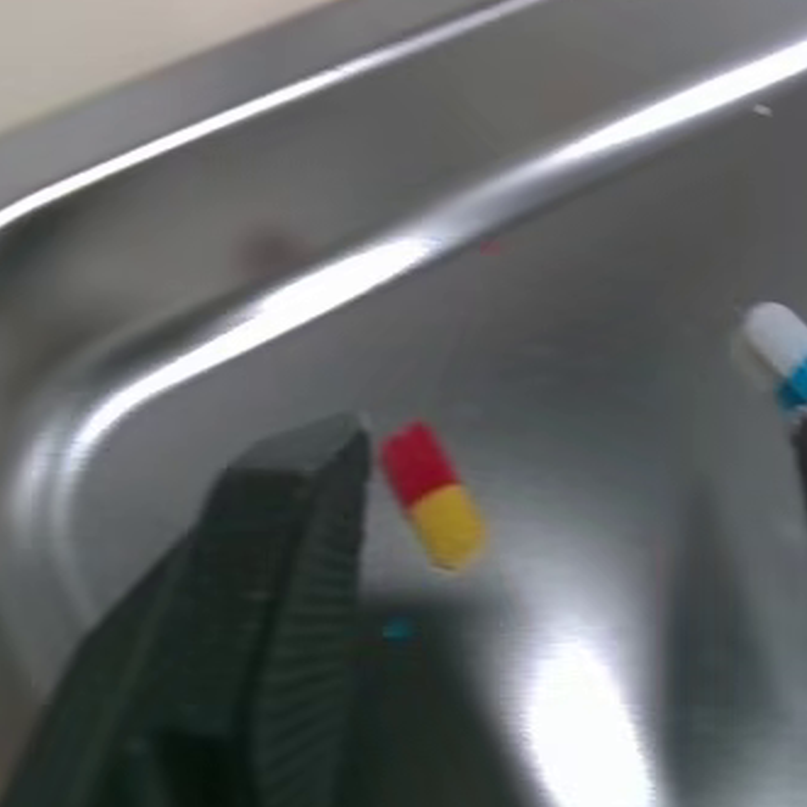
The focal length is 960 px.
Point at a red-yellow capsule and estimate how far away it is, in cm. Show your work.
Pixel: (442, 513)
Endpoints: (398, 434), (470, 562)
Apparent span = sqrt((470 - 398)^2 + (562 - 434)^2) = 147 px
Physical span ≈ 1.9 cm
Distance = focal length * physical span / apparent span = 960 * 1.9 / 147 = 12.4 cm
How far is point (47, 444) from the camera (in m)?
0.117
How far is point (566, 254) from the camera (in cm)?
14.0
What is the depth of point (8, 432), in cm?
11.4
